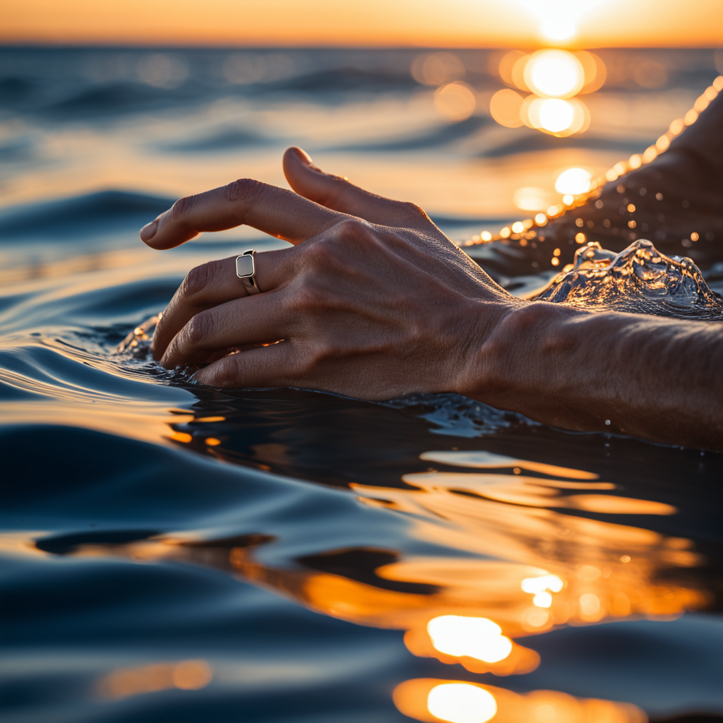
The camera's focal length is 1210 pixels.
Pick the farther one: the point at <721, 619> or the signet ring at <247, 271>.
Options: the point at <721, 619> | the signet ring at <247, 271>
the signet ring at <247, 271>
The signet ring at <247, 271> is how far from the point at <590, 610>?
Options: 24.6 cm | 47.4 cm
24.6 cm
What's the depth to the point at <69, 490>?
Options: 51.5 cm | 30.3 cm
51.5 cm
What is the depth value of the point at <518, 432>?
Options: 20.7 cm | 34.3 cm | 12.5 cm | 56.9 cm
56.9 cm
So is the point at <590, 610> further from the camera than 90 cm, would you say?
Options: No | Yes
No
